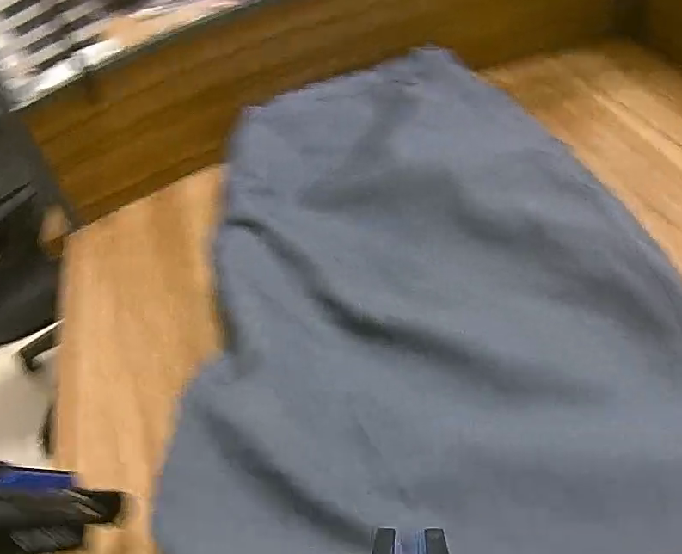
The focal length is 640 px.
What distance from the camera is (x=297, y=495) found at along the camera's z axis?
33.3 cm

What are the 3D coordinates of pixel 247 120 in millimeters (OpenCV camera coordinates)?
(-88, -146, 578)

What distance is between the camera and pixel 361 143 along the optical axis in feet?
1.700

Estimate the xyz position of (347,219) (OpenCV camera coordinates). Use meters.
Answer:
(0.005, -0.042, 0.474)

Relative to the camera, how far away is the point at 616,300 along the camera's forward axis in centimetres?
34.9

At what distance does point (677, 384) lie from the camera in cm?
30.7

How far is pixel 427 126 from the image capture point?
50.2cm

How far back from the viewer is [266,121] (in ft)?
1.868

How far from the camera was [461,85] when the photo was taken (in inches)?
21.39

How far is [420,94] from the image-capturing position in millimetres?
543

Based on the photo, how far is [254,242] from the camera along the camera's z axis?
48.6 cm

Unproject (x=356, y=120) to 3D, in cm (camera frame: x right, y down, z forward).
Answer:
(1.1, -13.6, 54.4)
